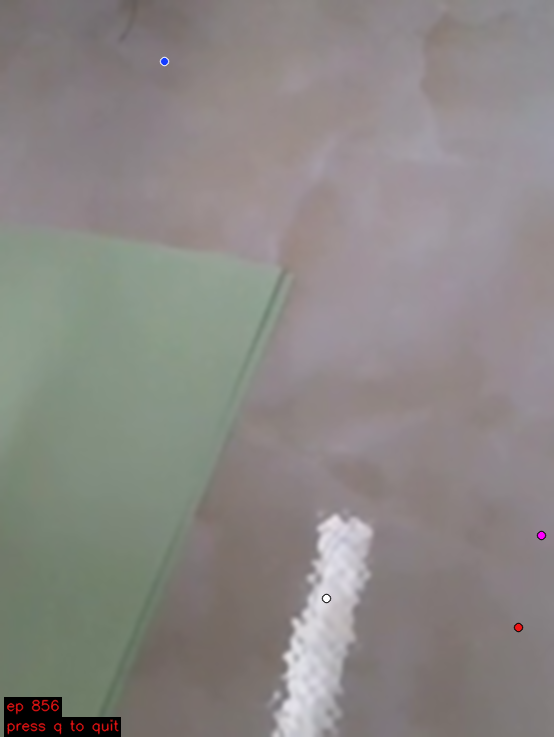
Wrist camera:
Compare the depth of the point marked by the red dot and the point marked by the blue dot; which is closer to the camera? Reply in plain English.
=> The closer one is the point marked by the red dot.
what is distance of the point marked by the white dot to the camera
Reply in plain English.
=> I'd estimate 100 mm.
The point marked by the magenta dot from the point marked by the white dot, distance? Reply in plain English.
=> 21 mm or so.
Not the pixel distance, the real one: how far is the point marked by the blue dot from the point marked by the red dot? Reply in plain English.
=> Close to 93 mm.
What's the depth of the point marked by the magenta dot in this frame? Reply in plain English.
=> Approximately 104 mm.
